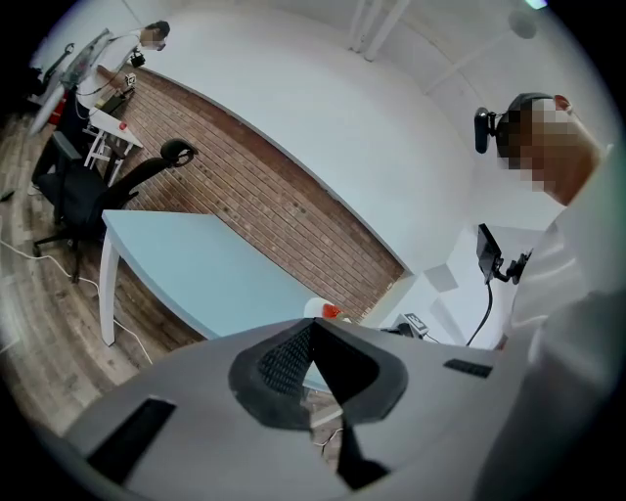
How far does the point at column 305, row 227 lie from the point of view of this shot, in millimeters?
Somewhere near 1104 millimeters.
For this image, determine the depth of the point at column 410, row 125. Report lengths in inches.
It's about 37.4 inches away.
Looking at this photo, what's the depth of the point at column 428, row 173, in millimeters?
1032 millimeters from the camera.
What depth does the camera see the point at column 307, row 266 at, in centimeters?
Depth: 115.2 centimeters.
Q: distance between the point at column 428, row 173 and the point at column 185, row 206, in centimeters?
Best guess: 208.2 centimeters.
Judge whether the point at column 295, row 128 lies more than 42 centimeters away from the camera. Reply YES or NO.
YES
